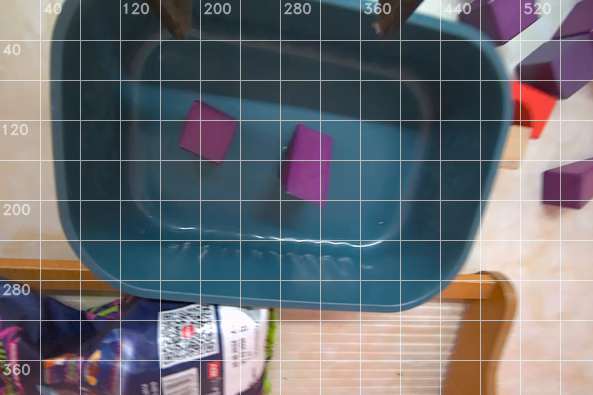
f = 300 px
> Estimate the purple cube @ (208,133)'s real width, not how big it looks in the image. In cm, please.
3.0
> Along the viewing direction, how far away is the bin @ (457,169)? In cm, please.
20.4
